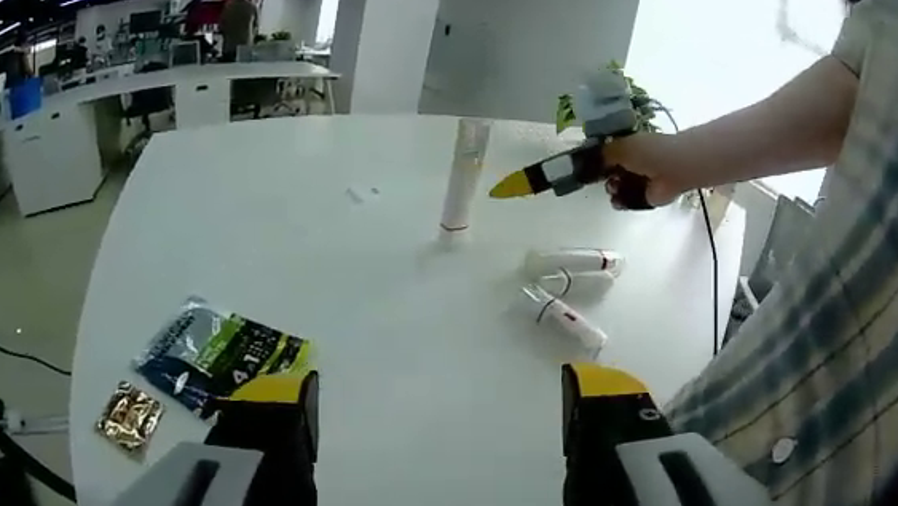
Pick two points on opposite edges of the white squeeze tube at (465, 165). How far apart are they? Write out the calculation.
Real size ≈ 15.9 cm
Edges: (452, 235), (475, 119)
Apparent size = √((475 − 452)² + (235 − 119)²) = 118 px
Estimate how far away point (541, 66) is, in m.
2.652
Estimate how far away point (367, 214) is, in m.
0.520
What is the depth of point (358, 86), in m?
2.609
